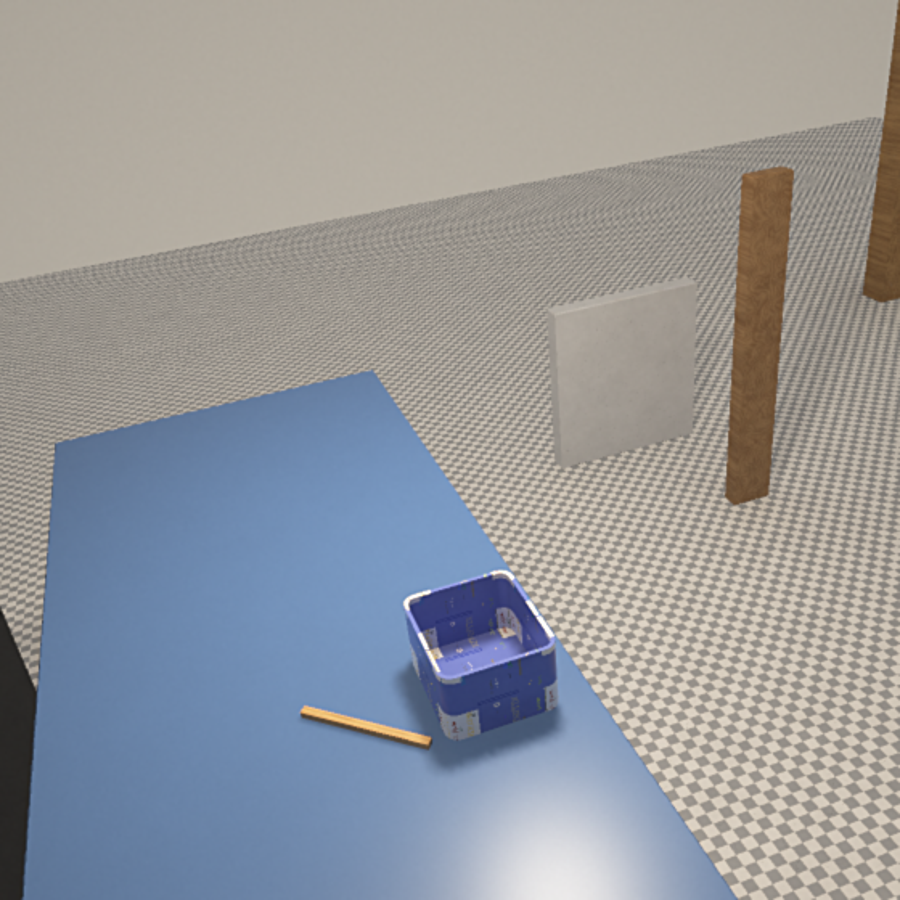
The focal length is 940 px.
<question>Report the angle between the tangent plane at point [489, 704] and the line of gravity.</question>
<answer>Approx. 0°</answer>
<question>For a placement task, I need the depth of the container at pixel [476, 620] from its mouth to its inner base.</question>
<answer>Approx. 77 mm</answer>
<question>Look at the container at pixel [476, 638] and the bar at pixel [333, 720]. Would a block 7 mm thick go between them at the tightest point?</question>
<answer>Yep</answer>
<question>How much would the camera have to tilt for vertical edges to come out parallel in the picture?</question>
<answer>Approx. 29°</answer>
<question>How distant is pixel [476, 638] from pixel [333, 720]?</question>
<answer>Approx. 186 mm</answer>
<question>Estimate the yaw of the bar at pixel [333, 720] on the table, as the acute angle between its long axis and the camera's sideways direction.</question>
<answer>Approx. 23°</answer>
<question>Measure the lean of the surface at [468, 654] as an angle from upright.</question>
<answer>Approx. 90°</answer>
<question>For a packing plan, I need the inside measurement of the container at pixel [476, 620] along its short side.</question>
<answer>Approx. 115 mm</answer>
